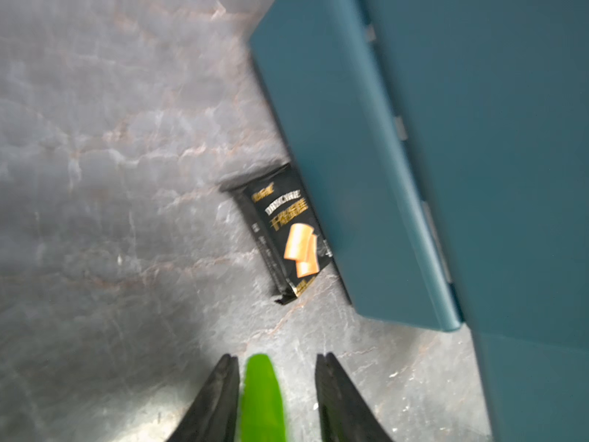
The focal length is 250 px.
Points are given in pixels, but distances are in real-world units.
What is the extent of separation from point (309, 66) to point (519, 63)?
8.8 centimetres

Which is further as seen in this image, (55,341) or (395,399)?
(395,399)

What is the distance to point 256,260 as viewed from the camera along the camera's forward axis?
0.506 ft

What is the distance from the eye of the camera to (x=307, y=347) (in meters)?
0.17

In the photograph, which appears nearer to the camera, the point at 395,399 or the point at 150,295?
the point at 150,295

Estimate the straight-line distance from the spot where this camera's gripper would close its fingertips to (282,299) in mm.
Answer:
59

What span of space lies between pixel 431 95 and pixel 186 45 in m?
0.13

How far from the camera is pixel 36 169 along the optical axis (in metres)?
0.09

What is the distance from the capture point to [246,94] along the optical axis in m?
0.17

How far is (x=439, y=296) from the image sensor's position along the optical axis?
143 mm

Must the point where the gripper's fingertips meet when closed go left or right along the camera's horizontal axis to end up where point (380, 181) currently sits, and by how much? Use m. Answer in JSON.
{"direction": "right", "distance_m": 0.053}

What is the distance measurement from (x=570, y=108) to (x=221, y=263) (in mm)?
152

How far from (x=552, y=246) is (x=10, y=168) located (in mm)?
212

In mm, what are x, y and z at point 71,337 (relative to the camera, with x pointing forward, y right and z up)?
(91, -89, -44)

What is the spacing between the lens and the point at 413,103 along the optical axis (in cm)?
11.9

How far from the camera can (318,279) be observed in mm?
189

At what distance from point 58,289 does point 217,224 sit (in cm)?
7.3

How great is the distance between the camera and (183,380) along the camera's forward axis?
117mm

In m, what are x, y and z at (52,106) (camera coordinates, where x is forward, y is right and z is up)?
(0.097, -0.102, 0.045)

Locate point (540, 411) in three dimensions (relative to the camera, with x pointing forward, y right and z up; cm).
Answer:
(13.3, 12.4, -9.0)

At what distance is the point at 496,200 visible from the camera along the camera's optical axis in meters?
0.11

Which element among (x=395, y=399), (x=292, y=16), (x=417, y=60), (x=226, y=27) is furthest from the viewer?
(x=395, y=399)

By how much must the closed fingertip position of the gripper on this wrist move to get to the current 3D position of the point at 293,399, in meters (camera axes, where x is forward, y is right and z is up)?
(0.064, 0.006, -0.056)

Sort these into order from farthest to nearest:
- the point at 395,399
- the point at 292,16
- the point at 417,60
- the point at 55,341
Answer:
the point at 395,399 > the point at 292,16 > the point at 417,60 > the point at 55,341

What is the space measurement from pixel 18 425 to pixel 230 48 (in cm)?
20.2

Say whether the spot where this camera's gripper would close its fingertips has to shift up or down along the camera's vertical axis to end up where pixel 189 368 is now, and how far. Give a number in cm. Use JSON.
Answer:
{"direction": "down", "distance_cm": 1.8}

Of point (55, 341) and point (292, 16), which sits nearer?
point (55, 341)
